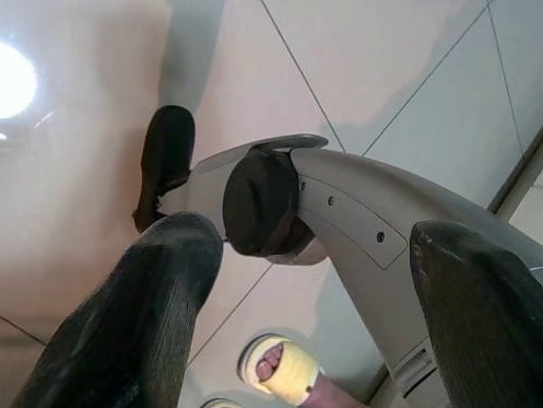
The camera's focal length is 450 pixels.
how much behind the surface at (192, 4) is the surface at (475, 68)
Tell me briefly.
40.8 cm.

how much behind the surface at (480, 271) is the surface at (207, 83)
Tell me briefly.
58.2 cm.

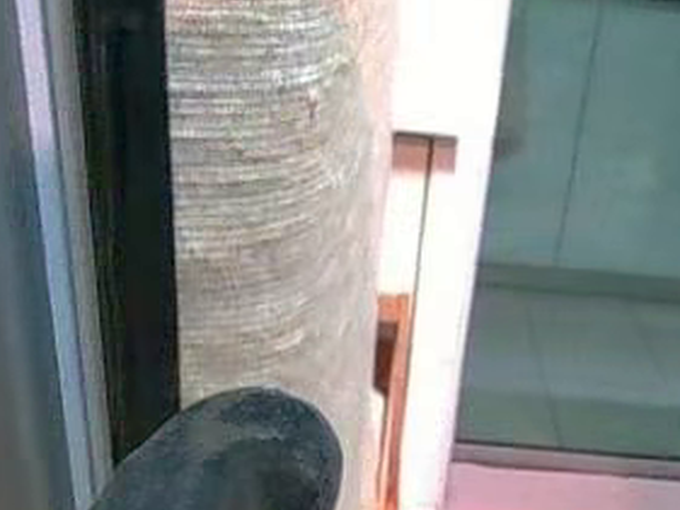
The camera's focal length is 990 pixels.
how much behind the surface at (272, 426) is the surface at (127, 346)
Tell me briefly.
5.0 cm.

